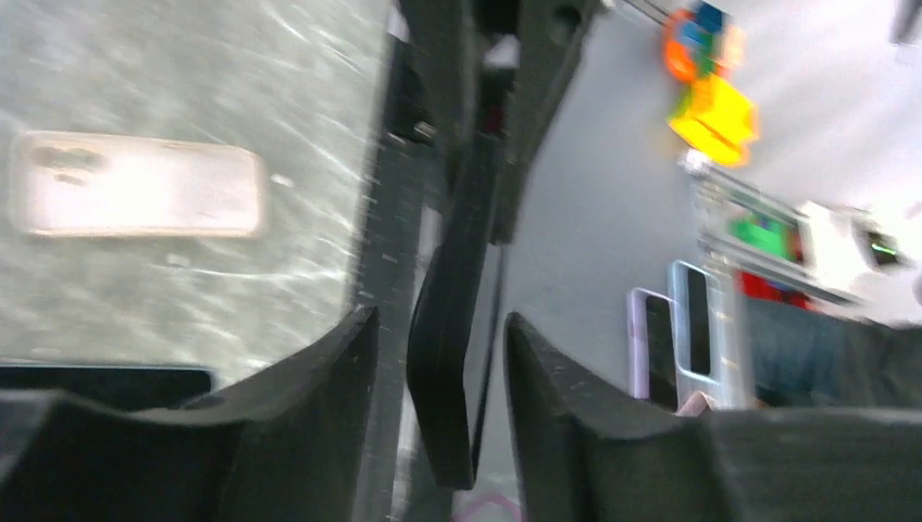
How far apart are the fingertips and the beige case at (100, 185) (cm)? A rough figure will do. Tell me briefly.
Distance from the claw tips to the beige case at (100, 185) is estimated at 33cm.
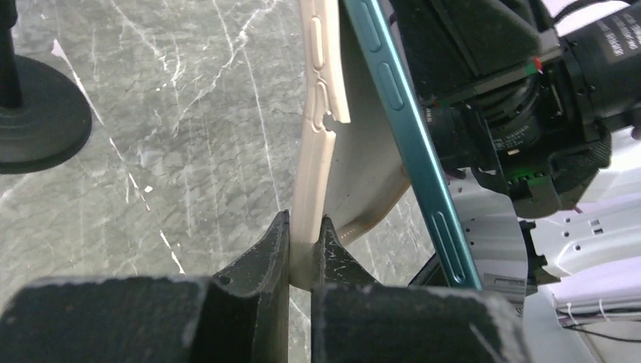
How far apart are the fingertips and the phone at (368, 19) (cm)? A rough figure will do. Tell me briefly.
Distance from the claw tips to the phone at (368, 19) is estimated at 9cm.
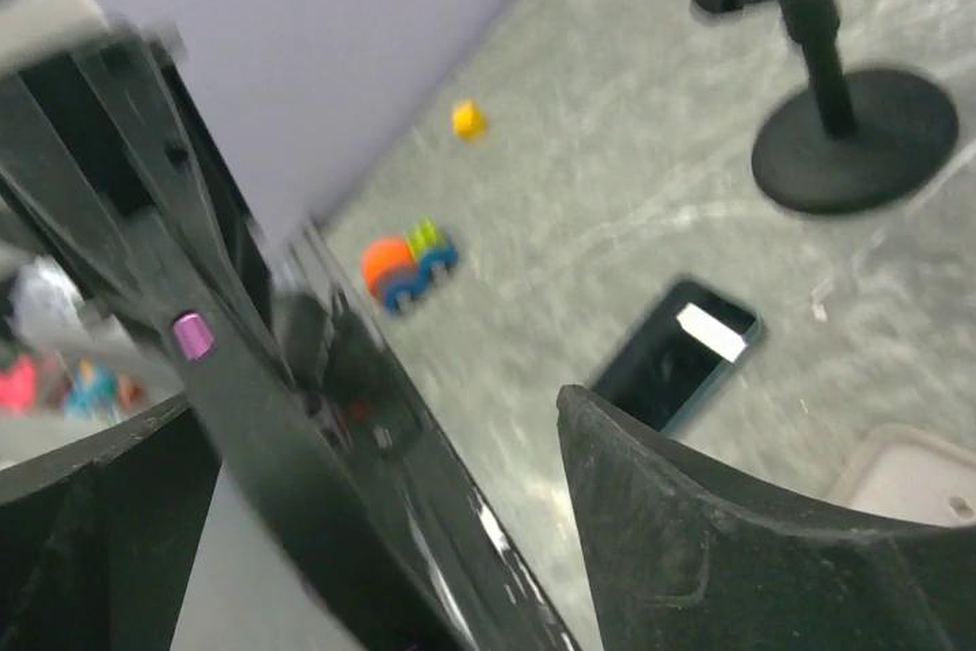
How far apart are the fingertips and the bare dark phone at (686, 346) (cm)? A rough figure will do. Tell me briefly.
Distance from the claw tips to the bare dark phone at (686, 346) is estimated at 32cm.
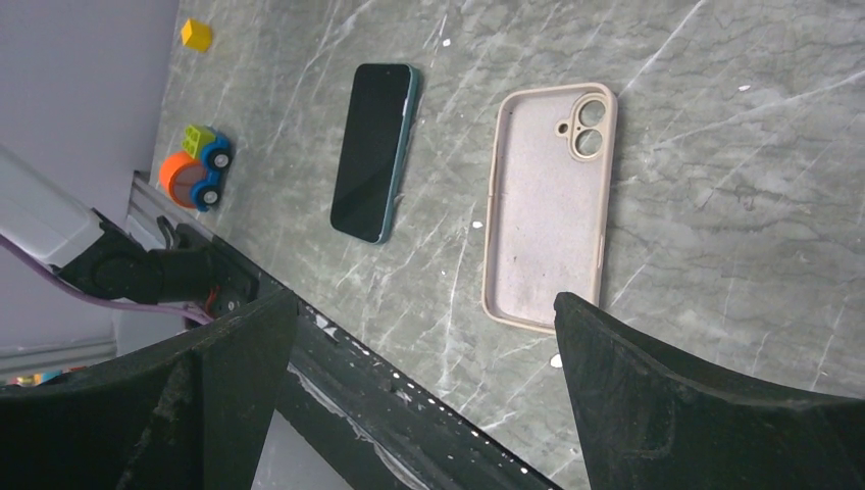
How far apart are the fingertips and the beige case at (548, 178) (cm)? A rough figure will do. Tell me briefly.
Distance from the claw tips to the beige case at (548, 178) is estimated at 16cm.
